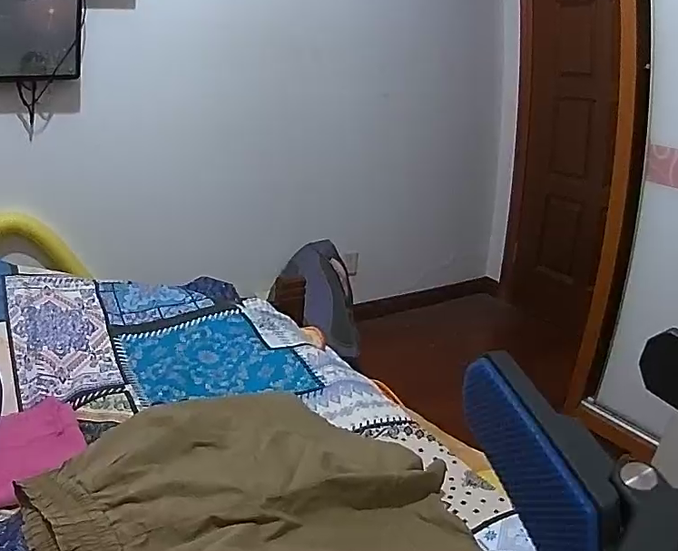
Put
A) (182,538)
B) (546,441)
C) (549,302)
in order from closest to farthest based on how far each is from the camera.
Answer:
1. (546,441)
2. (182,538)
3. (549,302)

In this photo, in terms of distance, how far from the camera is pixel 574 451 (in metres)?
0.089

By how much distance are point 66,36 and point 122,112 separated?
307mm

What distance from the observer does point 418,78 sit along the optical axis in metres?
2.177

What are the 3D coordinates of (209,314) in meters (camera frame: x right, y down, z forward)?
(-0.222, 0.069, 0.946)

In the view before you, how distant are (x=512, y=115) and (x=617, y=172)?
46.69 inches

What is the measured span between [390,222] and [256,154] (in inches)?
27.36

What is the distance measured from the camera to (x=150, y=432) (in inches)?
21.19

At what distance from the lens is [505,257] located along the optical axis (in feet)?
8.705

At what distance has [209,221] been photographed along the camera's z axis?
186.4cm

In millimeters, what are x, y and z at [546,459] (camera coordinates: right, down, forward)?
(37, 33, 90)

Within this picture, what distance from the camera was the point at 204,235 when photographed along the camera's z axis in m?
1.871

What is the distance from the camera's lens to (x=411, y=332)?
2.297 meters

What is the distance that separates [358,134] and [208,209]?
654mm

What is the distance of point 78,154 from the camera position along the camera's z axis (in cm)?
154.7

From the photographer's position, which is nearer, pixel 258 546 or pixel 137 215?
pixel 258 546

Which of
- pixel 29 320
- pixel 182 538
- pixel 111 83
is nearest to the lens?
pixel 182 538

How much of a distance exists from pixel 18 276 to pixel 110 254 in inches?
32.89

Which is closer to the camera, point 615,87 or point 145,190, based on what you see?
point 145,190

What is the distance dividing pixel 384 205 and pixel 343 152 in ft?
1.031

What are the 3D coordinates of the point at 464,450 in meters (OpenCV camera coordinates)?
(0.169, 0.230, 0.698)

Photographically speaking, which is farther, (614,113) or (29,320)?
(614,113)

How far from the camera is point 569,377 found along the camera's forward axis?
199.0 cm
